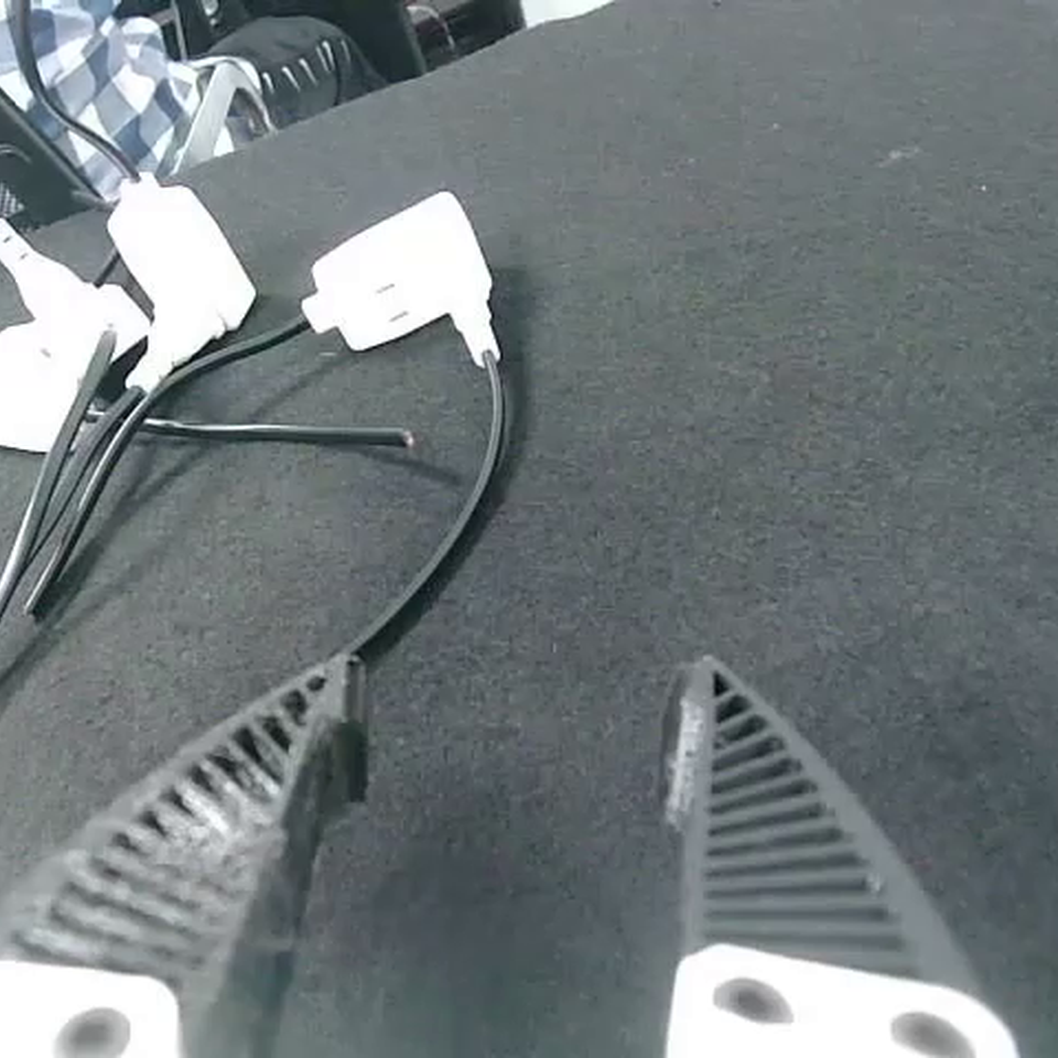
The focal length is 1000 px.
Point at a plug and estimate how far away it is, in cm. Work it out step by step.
Position in the image: (411, 270)
Opposite edges: (344, 337), (486, 266)
Size in the image = √((486 − 344)² + (337 − 266)²) = 159 px
True size ≈ 4.9 cm
Depth = focal length × true size / size in the image = 1000 × 4.9 / 159 = 30.8 cm
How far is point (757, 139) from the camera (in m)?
0.30
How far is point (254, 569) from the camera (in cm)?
27.1
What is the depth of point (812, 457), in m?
0.23
